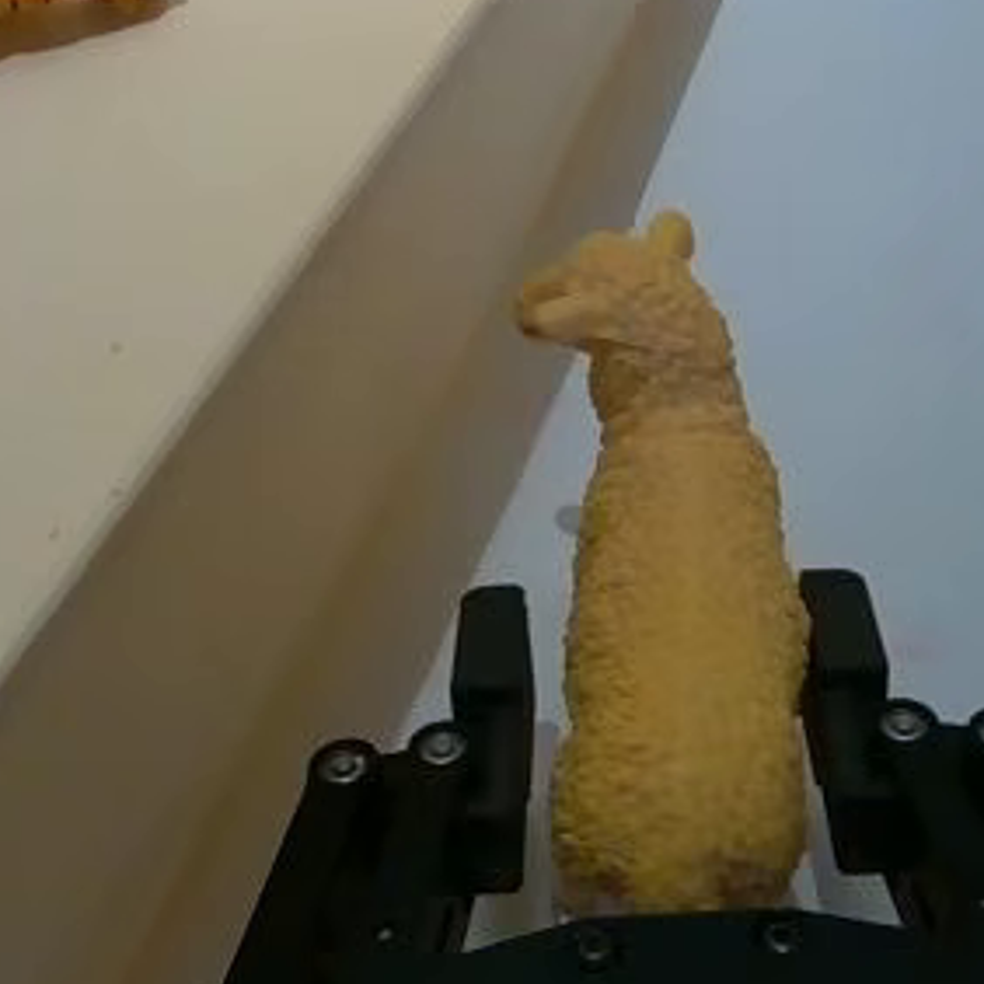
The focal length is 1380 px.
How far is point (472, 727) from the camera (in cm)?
15.3
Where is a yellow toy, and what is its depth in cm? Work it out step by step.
Location: (668, 479)
Opposite edges: (574, 567), (786, 555)
Size in pixels = sqrt((786 - 574)^2 + (567 - 555)^2) = 212 px
Actual size ≈ 2.6 cm
Distance = focal length * actual size / size in pixels = 1380 * 2.6 / 212 = 16.9 cm
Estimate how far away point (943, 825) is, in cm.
13.9
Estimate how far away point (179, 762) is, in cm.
16.0
